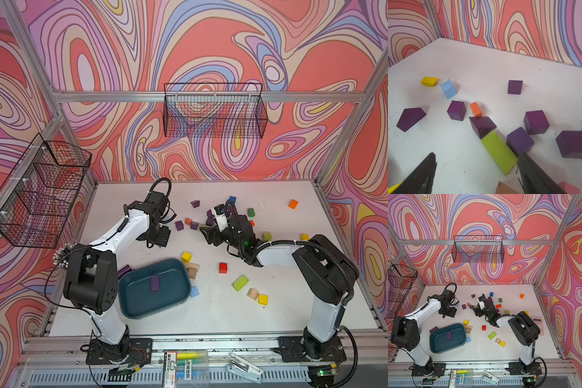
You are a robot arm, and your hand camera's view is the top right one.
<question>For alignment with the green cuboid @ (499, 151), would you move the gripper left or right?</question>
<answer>right</answer>
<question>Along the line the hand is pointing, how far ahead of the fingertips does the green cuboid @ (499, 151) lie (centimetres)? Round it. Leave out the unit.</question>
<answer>6</answer>
